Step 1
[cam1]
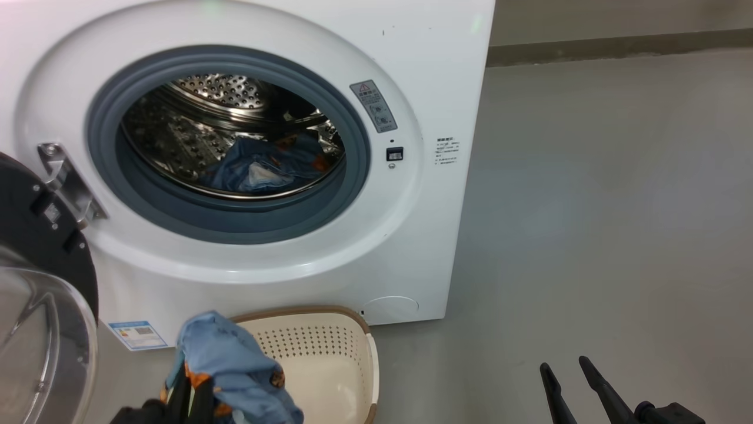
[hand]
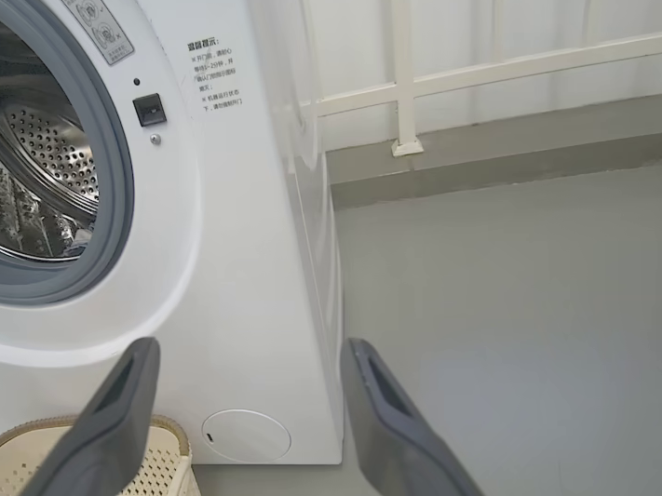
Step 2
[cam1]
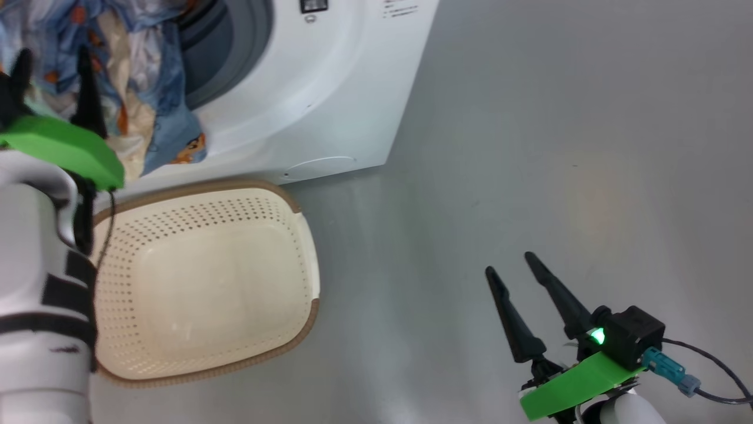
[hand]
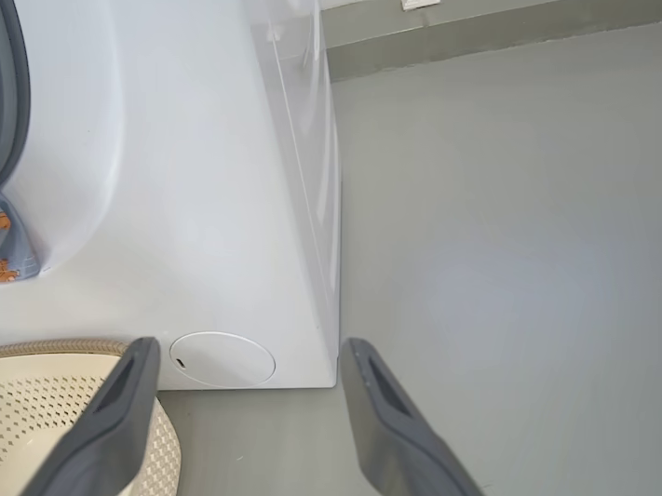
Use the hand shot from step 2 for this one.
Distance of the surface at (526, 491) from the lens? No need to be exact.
The depth is 0.38m.

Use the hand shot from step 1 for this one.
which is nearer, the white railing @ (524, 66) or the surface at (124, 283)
Going with the surface at (124, 283).

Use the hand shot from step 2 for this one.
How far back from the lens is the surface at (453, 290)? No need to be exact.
About 0.54m from the camera.

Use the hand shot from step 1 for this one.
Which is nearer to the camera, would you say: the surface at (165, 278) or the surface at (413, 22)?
Going with the surface at (165, 278).

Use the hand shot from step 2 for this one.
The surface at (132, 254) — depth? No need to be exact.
Roughly 0.32m from the viewpoint.

